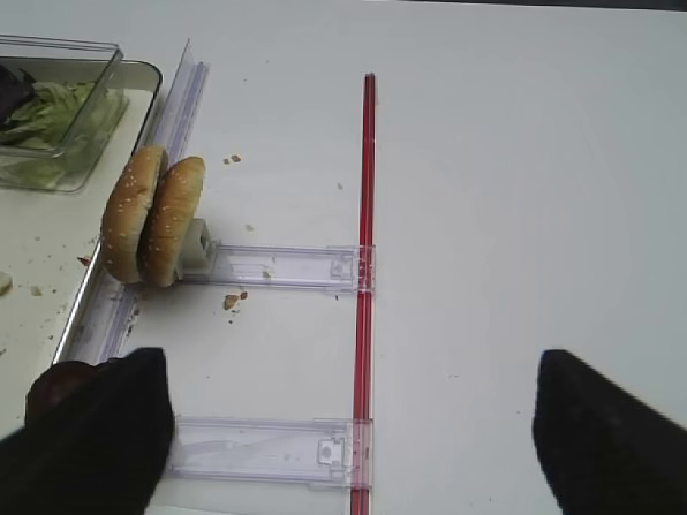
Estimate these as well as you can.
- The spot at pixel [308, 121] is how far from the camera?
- It's roughly 509 mm from the lens.
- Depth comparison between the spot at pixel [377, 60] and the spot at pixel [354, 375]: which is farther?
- The spot at pixel [377, 60] is farther.
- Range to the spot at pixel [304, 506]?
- 323 mm, roughly.
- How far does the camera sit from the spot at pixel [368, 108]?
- 521 mm, roughly.
